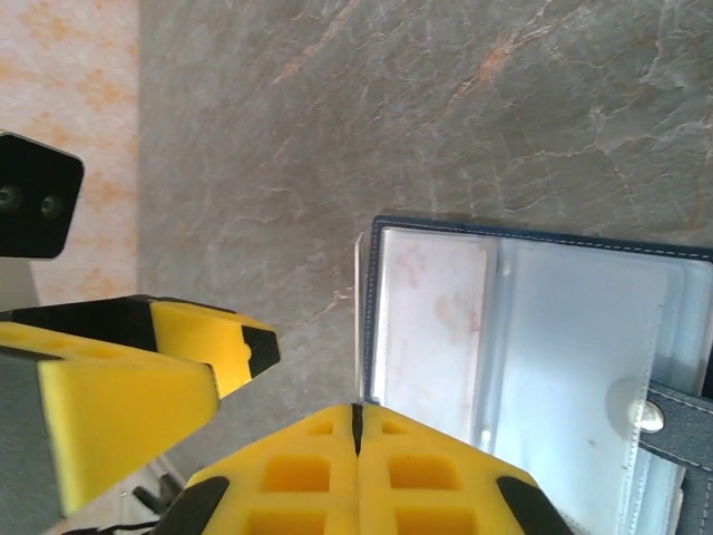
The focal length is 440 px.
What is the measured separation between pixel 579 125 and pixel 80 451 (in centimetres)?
18.2

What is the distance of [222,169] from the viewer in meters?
0.39

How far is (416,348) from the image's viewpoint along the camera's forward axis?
0.21 m

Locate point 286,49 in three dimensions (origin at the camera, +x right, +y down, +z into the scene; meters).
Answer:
(-0.052, -0.151, 0.305)

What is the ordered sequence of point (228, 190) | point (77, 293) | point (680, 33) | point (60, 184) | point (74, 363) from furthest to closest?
point (77, 293), point (228, 190), point (60, 184), point (680, 33), point (74, 363)

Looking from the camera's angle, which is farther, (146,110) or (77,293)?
(77,293)

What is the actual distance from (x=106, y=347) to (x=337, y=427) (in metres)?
0.08

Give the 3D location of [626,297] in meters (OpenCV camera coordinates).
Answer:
(0.086, 0.011, 0.140)

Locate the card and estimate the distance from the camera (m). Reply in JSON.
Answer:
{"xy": [363, 322], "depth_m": 0.250}

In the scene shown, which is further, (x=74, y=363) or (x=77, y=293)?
(x=77, y=293)

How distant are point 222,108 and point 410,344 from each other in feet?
0.95

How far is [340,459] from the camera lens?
6.8cm

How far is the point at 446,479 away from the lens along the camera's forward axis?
7.0cm

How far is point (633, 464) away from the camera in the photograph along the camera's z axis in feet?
0.45

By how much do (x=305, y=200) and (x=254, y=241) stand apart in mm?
76

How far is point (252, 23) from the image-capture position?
0.34 m

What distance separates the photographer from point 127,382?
0.10 metres

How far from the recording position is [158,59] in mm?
512
